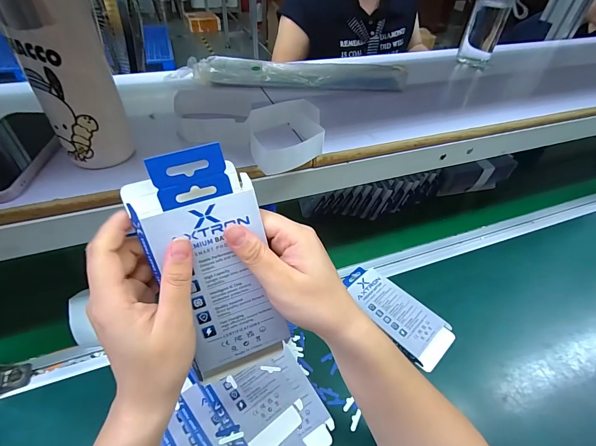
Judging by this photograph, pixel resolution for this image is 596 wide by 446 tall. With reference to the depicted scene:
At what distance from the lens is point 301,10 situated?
2.861 feet

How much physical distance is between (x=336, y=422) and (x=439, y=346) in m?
0.178

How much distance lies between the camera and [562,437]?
0.389m

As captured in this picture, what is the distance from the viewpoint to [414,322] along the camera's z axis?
18.25 inches

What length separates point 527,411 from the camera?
410mm

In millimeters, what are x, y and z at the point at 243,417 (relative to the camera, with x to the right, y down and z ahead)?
(-61, 215, 350)

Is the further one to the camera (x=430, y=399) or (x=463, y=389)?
(x=463, y=389)

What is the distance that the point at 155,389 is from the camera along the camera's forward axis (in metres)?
0.208

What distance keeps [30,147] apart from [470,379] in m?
0.609

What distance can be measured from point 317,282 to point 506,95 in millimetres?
891

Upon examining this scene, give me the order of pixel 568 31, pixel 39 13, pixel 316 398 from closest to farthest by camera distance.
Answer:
1. pixel 39 13
2. pixel 316 398
3. pixel 568 31

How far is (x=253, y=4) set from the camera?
2.464 meters

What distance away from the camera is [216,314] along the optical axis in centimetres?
24.6

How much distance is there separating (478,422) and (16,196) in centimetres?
56.2

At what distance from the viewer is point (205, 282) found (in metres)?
0.236

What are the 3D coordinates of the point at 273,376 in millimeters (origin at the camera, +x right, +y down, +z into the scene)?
(-31, 190, 393)

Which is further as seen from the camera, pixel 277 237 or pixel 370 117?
pixel 370 117

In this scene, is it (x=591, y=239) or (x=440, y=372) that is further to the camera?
(x=591, y=239)

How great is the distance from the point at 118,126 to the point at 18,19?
0.100 meters

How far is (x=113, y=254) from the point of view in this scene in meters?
0.204

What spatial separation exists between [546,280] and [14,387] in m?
0.796

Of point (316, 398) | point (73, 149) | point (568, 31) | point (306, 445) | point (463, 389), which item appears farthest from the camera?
point (568, 31)

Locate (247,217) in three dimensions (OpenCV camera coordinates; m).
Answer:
(-0.037, -0.004, 0.233)
